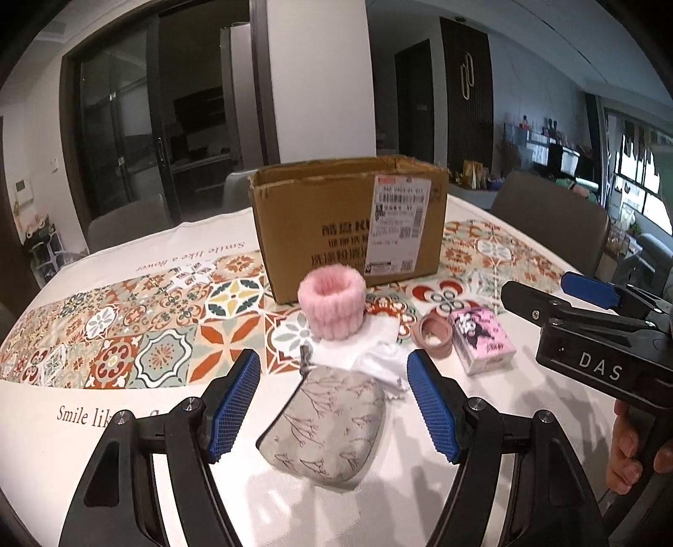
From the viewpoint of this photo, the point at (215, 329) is 29.0 centimetres away.
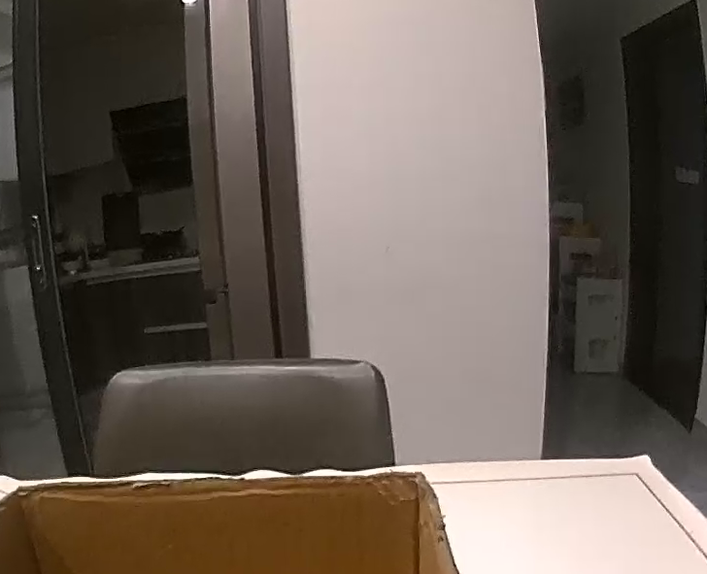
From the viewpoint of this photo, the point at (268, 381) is 67.8 centimetres away.
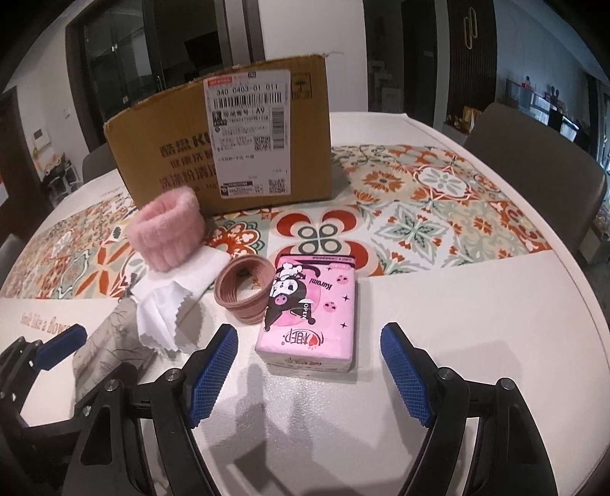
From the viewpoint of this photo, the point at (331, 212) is 22.8 centimetres away.
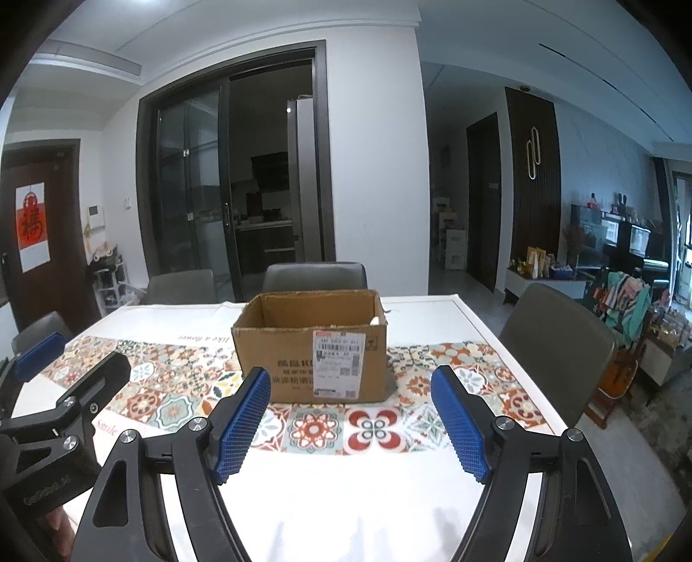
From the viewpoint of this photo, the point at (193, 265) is 179.6 centimetres away.
